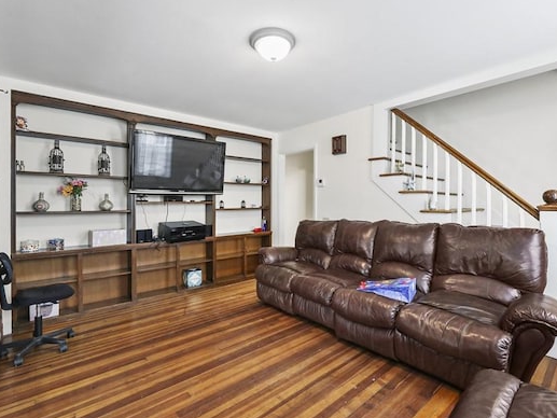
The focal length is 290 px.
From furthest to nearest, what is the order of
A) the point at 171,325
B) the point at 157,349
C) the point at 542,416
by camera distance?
the point at 171,325 → the point at 157,349 → the point at 542,416

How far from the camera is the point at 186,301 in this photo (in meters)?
3.70

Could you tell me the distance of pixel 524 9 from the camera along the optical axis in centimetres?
180

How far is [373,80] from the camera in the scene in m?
3.00

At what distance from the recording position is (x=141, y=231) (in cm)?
384

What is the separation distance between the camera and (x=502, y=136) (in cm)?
359

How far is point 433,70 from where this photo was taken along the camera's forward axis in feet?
8.98

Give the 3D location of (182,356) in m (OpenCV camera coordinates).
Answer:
(-0.74, 1.15, 2.37)

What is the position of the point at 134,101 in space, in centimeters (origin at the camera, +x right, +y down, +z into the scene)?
(-176, -132, 372)

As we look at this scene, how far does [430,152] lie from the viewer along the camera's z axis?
4022 millimetres

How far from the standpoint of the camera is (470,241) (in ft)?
7.77

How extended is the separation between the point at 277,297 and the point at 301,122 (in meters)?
2.73

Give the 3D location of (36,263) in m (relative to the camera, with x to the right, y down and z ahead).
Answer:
(-2.58, 0.58, 3.33)

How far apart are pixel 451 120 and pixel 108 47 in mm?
4194

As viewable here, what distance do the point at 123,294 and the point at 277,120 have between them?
316 cm

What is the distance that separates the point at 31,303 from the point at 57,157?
1.64 meters

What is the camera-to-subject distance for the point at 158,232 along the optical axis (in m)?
4.10

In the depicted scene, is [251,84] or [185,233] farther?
[185,233]

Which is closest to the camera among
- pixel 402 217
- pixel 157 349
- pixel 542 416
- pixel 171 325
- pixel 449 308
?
pixel 542 416

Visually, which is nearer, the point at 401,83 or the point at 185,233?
the point at 401,83

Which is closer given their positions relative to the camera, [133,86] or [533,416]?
[533,416]

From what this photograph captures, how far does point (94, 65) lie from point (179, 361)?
8.67 feet

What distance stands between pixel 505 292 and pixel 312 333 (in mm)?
1590
